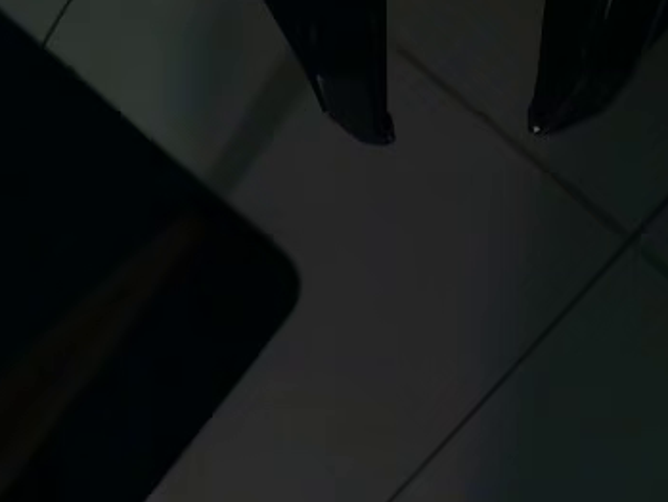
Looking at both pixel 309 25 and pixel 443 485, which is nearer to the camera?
pixel 309 25

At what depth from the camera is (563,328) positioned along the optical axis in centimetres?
74.0

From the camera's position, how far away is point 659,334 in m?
0.713

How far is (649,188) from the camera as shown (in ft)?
2.258

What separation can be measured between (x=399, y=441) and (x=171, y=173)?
1.268 feet

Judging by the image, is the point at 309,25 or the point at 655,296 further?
the point at 655,296

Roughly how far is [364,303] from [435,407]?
0.133 m

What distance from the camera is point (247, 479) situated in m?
0.892

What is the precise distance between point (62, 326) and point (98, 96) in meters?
0.342

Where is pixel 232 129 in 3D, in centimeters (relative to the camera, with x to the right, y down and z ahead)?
(-10.6, -12.9, 81.3)

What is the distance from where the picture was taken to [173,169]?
861 mm

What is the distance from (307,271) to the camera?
2.672ft

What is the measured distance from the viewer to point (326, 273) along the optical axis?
2.651ft

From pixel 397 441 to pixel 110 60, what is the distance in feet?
1.710

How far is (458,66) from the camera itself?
724mm

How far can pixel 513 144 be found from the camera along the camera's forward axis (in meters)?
0.724

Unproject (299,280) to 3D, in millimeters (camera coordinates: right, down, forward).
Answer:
(-35, 31, 820)

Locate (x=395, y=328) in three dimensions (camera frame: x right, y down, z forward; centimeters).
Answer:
(6.5, 8.1, 79.9)

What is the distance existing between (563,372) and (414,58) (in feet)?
1.135

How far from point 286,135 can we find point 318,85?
27.67 inches
